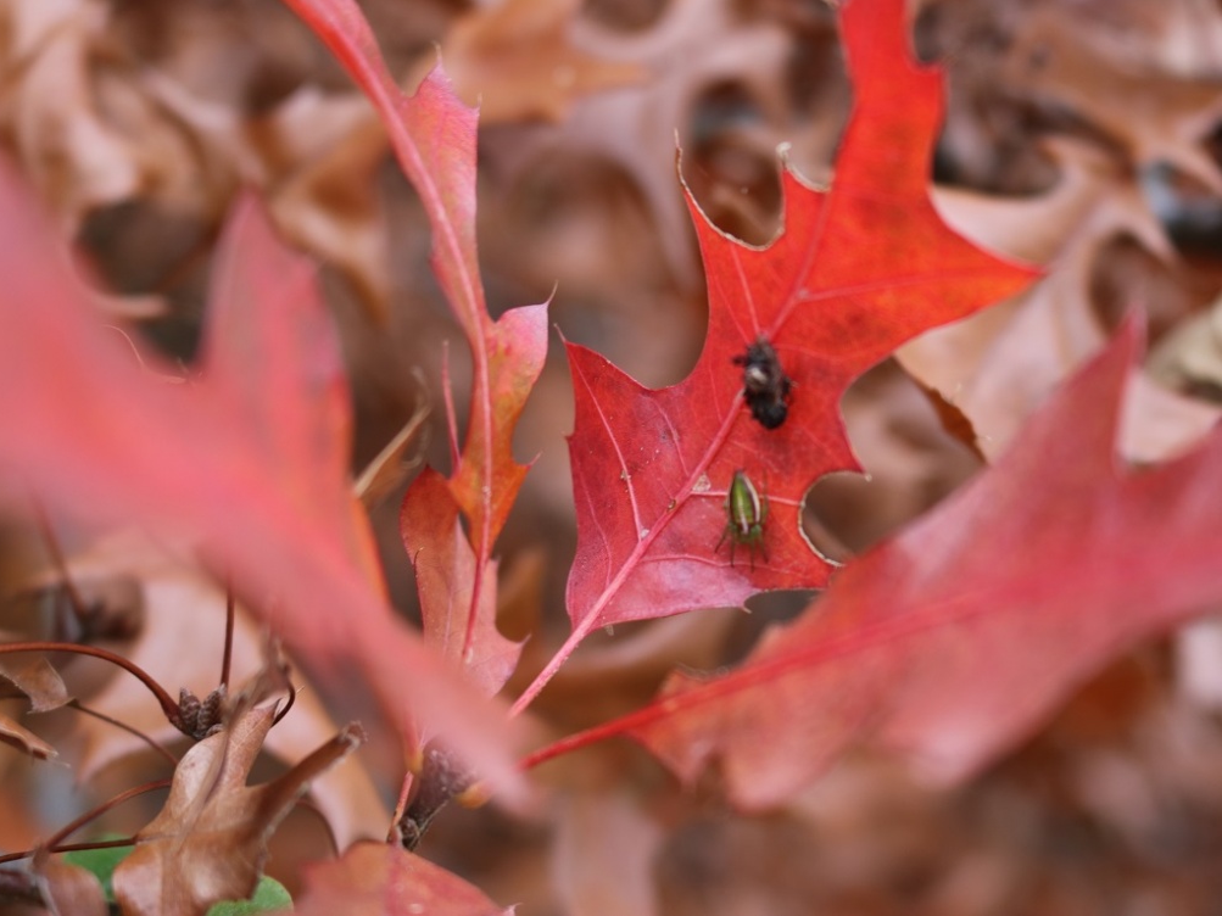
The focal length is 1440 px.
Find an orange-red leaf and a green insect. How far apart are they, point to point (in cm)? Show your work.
Orange-red leaf: at (452, 587), depth: about 11.6 cm
Green insect: at (743, 517), depth: about 11.7 cm
Gap across the image: about 2.4 cm
Depth gap = 11.7 - 11.6 = 0.1 cm
Distance = sqrt(gap across the image^2 + depth gap^2) = sqrt(2.4^2 + 0.1^2) = 2.4 cm
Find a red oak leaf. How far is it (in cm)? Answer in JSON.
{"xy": [816, 342], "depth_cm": 11.6}
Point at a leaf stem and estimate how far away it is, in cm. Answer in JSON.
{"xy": [102, 810], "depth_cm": 11.5}
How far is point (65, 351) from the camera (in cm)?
7.5
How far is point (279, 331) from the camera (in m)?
0.087
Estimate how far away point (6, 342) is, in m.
0.074
